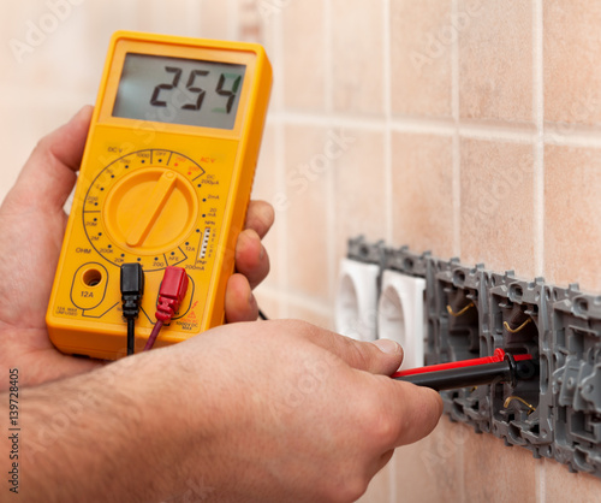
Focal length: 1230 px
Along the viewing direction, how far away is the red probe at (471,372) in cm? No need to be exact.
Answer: About 46 cm
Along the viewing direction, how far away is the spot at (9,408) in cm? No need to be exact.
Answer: About 44 cm
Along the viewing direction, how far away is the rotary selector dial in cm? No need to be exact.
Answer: About 53 cm
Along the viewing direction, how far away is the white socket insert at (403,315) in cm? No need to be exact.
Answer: About 55 cm
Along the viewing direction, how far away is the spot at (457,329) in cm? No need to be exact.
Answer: About 52 cm
